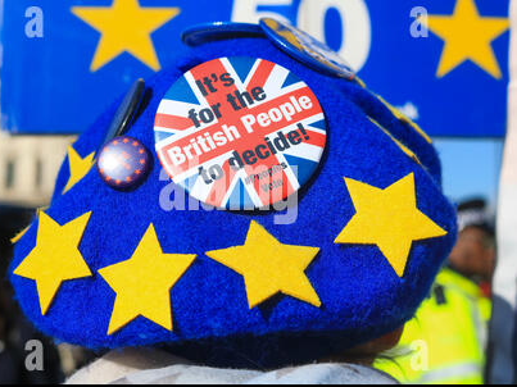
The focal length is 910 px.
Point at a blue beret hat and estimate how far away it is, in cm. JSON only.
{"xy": [244, 253], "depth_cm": 52.2}
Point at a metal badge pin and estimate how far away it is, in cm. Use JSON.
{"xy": [220, 32], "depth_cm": 60.2}
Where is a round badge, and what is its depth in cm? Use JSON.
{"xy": [240, 132], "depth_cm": 54.4}
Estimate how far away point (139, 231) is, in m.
0.529
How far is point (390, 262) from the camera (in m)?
0.535
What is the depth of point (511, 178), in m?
0.694
